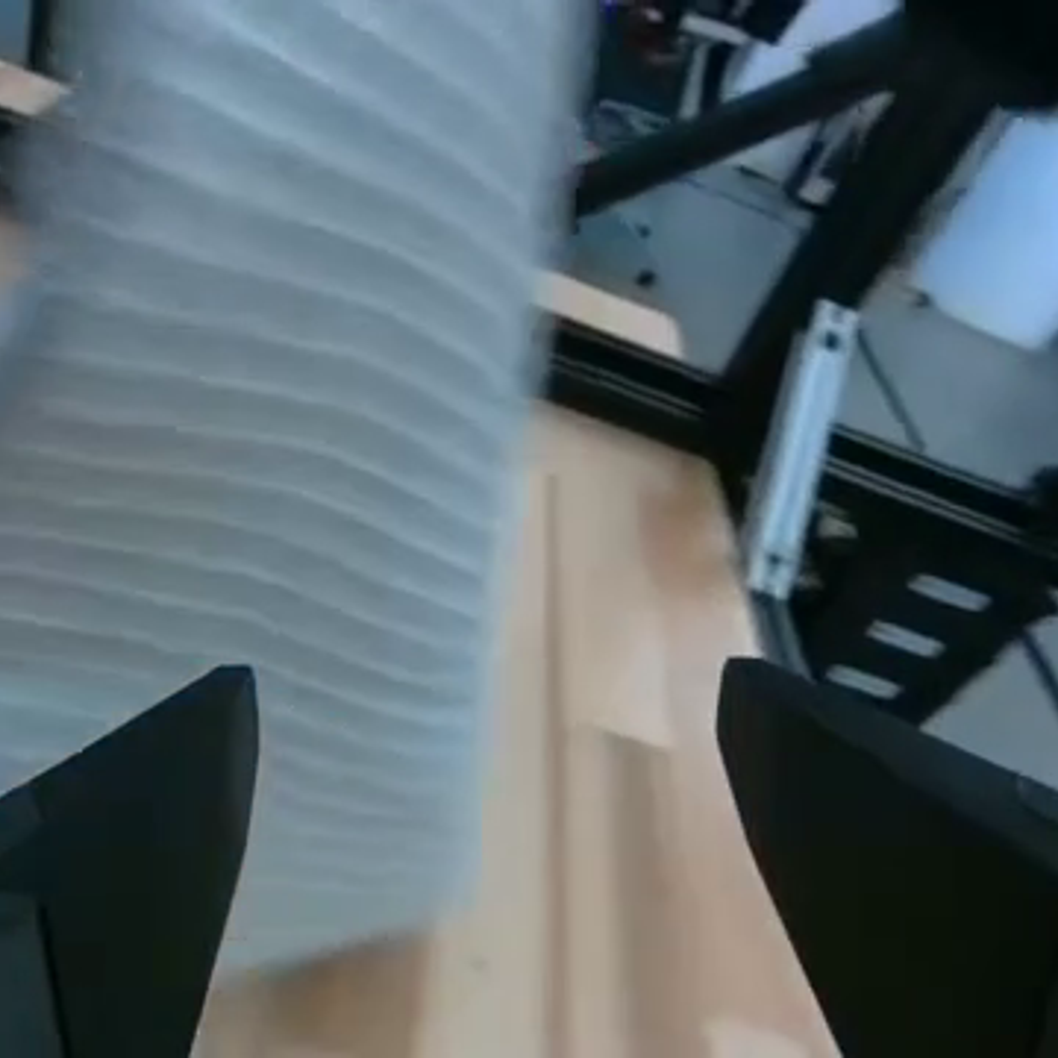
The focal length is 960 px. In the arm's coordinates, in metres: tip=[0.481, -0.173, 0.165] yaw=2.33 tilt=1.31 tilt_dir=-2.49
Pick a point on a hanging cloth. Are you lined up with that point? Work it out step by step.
Hanging cloth: at (242, 468)
Spot straight below the gripper: below the image
Error right in the image ~ -0.032 m
Error up in the image ~ 0.042 m
Image right, in the arm's axes = (cos(yaw), sin(yaw)) = (cos(2.33), sin(2.33)) = (-0.688, 0.725)
Image up, in the arm's axes = (-sin(yaw), cos(yaw)) = (-0.725, -0.688)
Move = error right * image right + error up * image up = -0.032 * (-0.688, 0.725) + 0.042 * (-0.725, -0.688) = (-0.008, -0.052) m
New position = tip + move = (0.481, -0.173) + (-0.008, -0.052) = (0.473, -0.225) m
Distance to move = sqrt((-0.008)**2 + (-0.052)**2) = 0.053 m
Lined up (within 0.02 m)? 0.053 >= 0.02, so no
